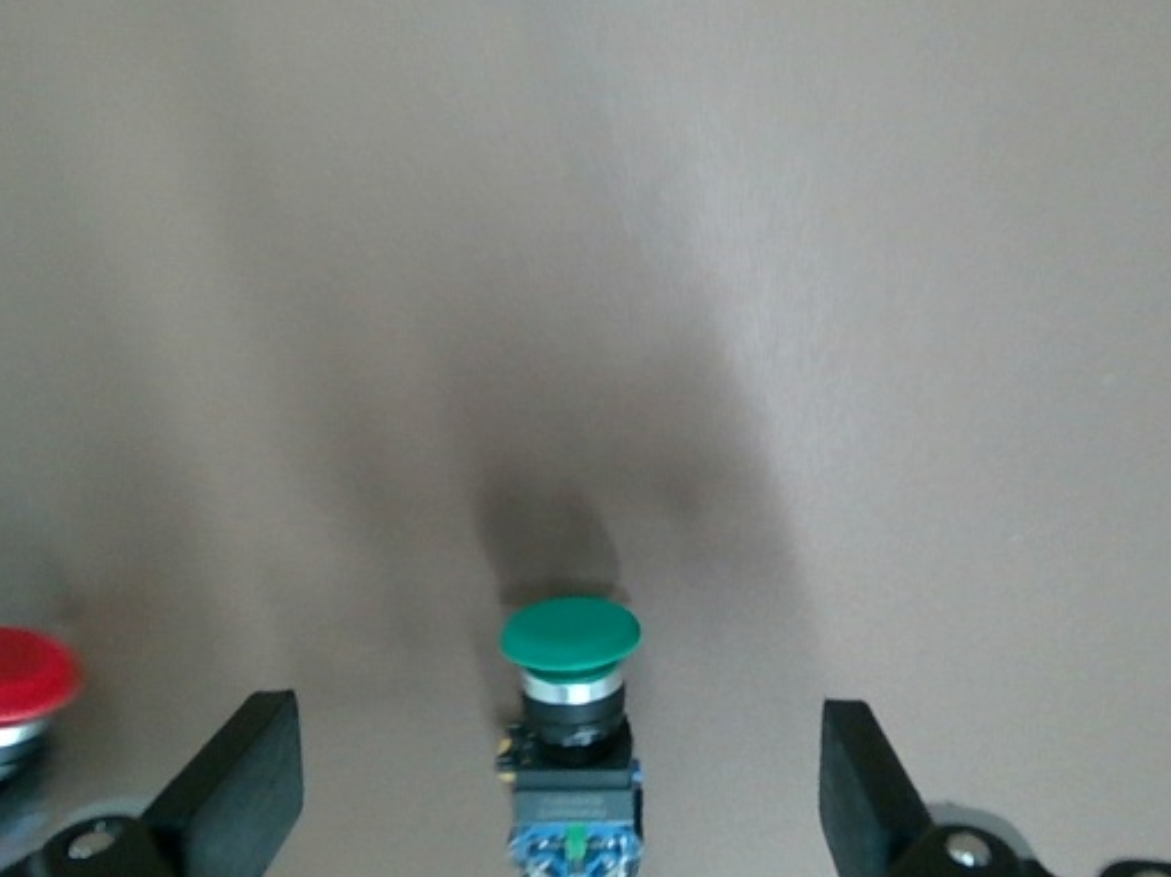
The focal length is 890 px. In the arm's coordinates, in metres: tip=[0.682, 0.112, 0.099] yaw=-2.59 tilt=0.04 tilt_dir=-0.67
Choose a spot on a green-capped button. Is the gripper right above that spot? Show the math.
Green-capped button: pixel (563, 637)
Where the gripper would land: (593, 575)
Error right in the picture ≈ -0.007 m
Error up in the picture ≈ -0.011 m
Picture right, in the arm's axes = (cos(yaw), sin(yaw)) = (cos(-2.59), sin(-2.59)) = (-0.852, -0.524)
Picture up, in the arm's axes = (-sin(yaw), cos(yaw)) = (0.524, -0.852)
Move = error right * picture right + error up * picture up = -0.007 * (-0.852, -0.524) + (-0.011) * (0.524, -0.852) = (0.000, 0.013) m
New position = tip + move = (0.682, 0.112) + (0.000, 0.013) = (0.682, 0.125) m
Length of the move = sqrt(0.000^2 + 0.013^2) = 0.013 m
Lined up (within 0.02 m)? 0.013 < 0.02, so yes
